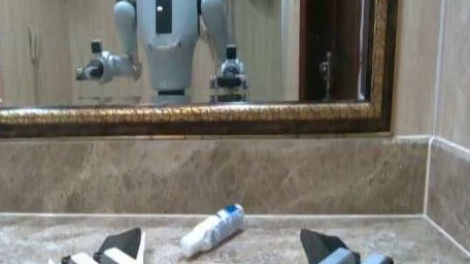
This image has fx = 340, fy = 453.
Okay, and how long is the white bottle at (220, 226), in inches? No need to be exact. Roughly 5 in at its longest.
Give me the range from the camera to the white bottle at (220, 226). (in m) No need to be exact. Looks like 0.60 m.
